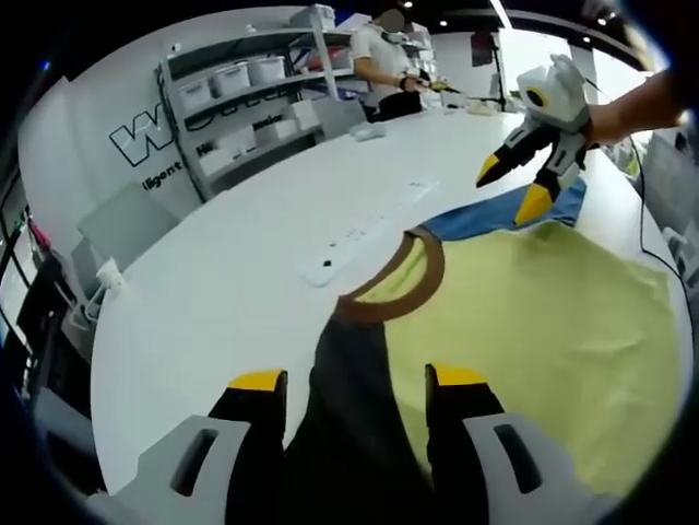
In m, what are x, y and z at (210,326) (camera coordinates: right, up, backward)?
(-0.168, -0.075, -0.227)

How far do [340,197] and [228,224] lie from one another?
0.24 m

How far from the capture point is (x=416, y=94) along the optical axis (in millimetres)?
1199

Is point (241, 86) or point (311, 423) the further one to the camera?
point (241, 86)

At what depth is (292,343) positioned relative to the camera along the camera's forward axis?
194 mm

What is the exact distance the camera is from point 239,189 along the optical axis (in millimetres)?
629

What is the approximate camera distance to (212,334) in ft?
0.71

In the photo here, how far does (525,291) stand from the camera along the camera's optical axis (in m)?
0.17

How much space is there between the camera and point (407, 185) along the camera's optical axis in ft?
1.28

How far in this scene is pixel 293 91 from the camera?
2.17 metres

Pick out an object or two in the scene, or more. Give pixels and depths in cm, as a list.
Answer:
- brown collar (399, 295): 20.6 cm
- table (208, 317): 23.9 cm
- yellow-green T-shirt (524, 317): 15.6 cm
- blue sleeve (497, 212): 27.2 cm
- long white power strip (359, 236): 29.6 cm
- person (384, 65): 96.9 cm

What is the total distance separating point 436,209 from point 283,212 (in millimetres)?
265

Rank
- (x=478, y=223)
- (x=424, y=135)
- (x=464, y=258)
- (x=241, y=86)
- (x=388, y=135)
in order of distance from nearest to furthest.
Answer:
(x=464, y=258) → (x=478, y=223) → (x=424, y=135) → (x=388, y=135) → (x=241, y=86)

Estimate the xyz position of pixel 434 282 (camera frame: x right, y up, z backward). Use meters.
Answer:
(0.076, -0.019, -0.209)

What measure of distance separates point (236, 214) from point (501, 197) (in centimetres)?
52.3

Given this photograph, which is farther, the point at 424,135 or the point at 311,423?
the point at 424,135

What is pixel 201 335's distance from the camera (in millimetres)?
218

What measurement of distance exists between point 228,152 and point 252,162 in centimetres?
59.9
